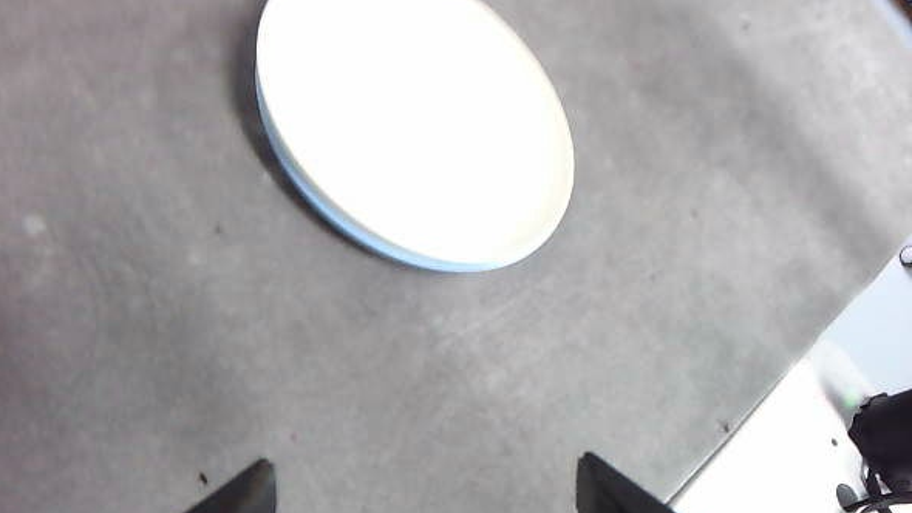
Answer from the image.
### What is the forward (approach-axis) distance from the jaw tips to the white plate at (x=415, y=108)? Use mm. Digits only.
359

